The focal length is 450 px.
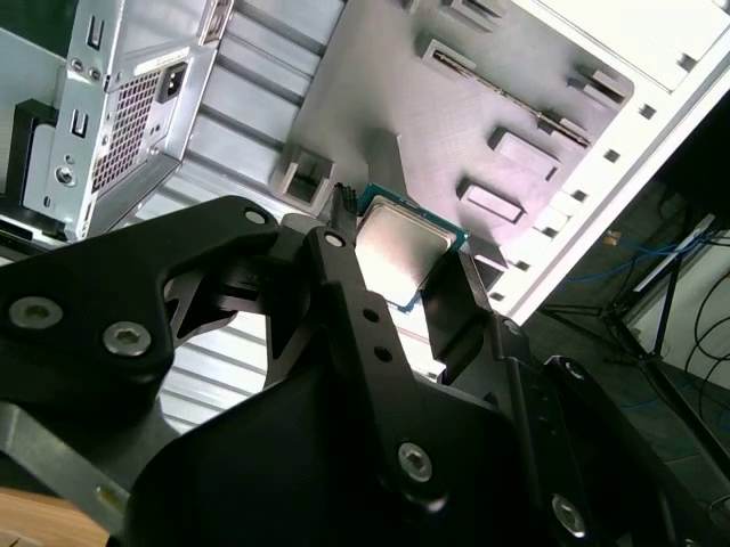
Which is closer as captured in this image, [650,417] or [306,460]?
[306,460]

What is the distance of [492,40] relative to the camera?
318 mm

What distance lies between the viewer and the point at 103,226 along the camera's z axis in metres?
0.256

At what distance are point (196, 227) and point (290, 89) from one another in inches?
10.89

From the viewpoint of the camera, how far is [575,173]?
377 millimetres

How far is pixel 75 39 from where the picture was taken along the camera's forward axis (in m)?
0.170

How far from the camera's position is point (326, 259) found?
104mm

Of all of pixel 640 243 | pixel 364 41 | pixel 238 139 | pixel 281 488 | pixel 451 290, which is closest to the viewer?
pixel 281 488

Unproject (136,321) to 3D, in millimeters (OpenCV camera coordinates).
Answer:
(-35, 8, 69)

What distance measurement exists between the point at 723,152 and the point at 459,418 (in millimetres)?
1366

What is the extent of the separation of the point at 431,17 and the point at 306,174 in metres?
0.144

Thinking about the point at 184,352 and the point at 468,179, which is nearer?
the point at 468,179

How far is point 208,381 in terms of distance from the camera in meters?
0.501

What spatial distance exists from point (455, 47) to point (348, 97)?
8.4 centimetres

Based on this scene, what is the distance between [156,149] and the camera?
33.5 cm

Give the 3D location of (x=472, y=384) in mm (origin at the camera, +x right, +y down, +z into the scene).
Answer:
(27, 28, 112)

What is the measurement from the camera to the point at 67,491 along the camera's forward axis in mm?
65

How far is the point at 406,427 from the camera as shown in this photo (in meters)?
0.070

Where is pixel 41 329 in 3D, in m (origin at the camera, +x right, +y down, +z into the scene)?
(-0.044, 0.008, 0.062)

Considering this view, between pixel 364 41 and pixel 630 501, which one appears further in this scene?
pixel 364 41

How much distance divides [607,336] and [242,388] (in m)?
1.357

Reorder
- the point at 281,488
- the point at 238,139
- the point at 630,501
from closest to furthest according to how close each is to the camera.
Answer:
the point at 281,488
the point at 630,501
the point at 238,139

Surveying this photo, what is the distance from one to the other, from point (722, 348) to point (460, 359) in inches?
67.55
